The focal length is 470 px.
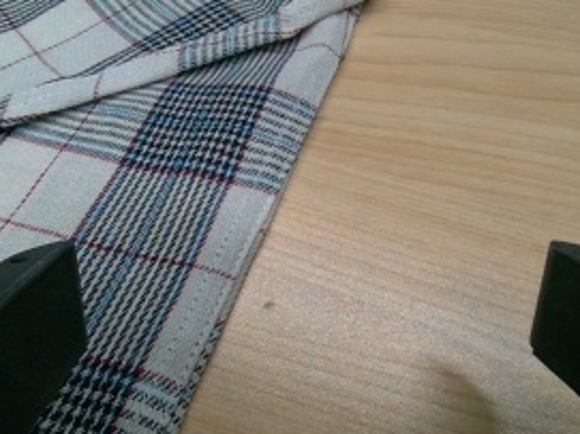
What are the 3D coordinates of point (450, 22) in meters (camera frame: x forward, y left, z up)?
(0.189, -0.064, 0.077)

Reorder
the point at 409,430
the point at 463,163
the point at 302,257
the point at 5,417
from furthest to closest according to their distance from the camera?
the point at 463,163
the point at 302,257
the point at 409,430
the point at 5,417

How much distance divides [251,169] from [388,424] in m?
0.075

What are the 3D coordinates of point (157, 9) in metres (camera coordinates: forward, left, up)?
(0.173, 0.050, 0.078)

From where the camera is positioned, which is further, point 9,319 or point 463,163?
point 463,163

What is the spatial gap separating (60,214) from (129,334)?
4.1 centimetres

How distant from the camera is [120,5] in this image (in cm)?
17.4

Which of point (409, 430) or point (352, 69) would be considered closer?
point (409, 430)

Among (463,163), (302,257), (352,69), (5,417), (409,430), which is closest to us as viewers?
(5,417)

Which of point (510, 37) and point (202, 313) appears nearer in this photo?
point (202, 313)

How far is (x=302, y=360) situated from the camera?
0.356 feet

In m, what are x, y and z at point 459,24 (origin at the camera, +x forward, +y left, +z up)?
(0.188, -0.067, 0.076)

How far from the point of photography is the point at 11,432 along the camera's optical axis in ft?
0.204

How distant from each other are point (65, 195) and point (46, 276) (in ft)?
0.207

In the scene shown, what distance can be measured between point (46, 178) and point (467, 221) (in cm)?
12.1

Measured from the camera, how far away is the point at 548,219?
136 millimetres

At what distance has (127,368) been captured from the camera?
0.333 ft

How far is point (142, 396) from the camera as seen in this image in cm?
9.9

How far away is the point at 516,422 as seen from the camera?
0.104m

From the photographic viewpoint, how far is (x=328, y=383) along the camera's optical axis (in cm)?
10.6

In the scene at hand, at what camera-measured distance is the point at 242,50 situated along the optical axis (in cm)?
16.3

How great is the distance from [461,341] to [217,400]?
60mm

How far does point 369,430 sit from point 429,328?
29 mm
